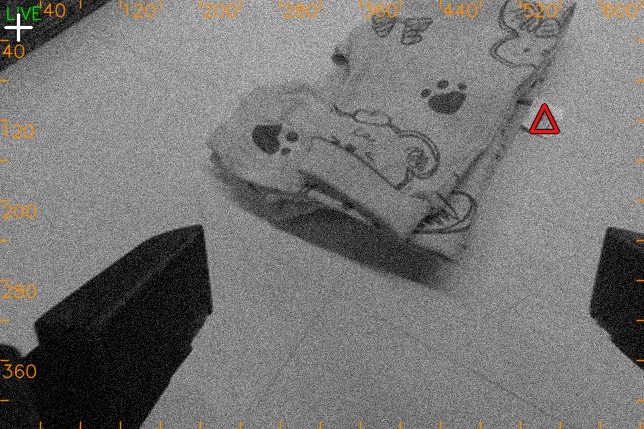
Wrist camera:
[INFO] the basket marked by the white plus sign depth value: 12 inches
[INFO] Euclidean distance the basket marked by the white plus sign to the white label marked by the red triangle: 16 inches
